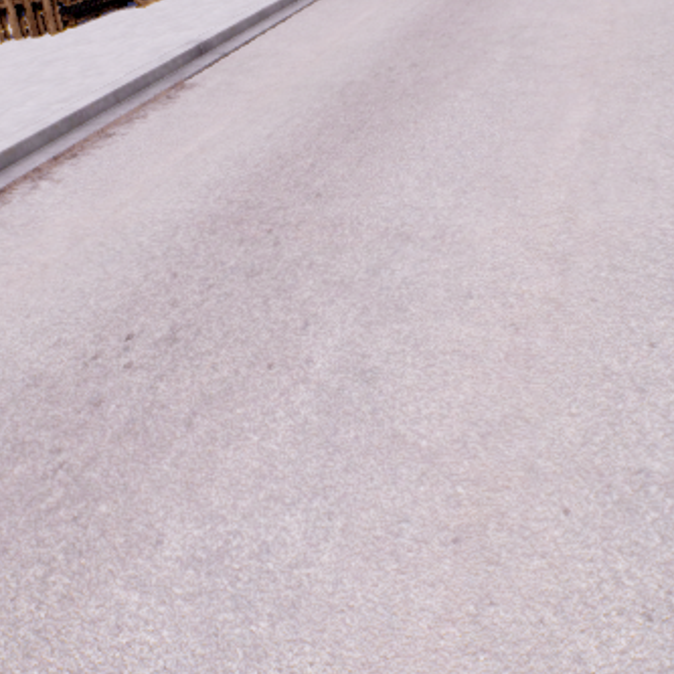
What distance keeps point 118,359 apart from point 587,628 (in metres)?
2.71

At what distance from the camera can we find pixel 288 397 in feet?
10.7

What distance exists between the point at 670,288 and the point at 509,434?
1.26m

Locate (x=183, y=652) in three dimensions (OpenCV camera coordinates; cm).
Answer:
(-52, 104, 241)

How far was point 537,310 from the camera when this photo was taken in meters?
3.38

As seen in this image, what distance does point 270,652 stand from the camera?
7.69 feet

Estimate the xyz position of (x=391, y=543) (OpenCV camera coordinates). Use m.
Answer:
(0.20, 0.73, 2.55)

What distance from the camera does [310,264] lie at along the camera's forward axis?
4195mm

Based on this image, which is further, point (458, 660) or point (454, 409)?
point (454, 409)

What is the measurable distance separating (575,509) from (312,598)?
3.26 ft

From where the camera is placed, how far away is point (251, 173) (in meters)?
5.62

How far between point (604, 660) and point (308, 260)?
275cm

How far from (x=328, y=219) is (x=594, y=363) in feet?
7.34

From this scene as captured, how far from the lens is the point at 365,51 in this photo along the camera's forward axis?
816 cm

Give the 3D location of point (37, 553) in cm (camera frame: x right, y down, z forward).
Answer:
(-124, 86, 286)

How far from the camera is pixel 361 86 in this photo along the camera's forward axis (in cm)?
700

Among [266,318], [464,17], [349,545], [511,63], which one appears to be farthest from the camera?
[464,17]

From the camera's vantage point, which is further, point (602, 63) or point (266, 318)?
point (602, 63)

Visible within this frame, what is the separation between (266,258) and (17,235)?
104 inches

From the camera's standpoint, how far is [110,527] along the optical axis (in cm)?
288

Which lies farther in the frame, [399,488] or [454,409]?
[454,409]

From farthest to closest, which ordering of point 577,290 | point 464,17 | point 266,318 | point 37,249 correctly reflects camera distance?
point 464,17 → point 37,249 → point 266,318 → point 577,290

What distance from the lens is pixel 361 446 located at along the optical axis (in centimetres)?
293
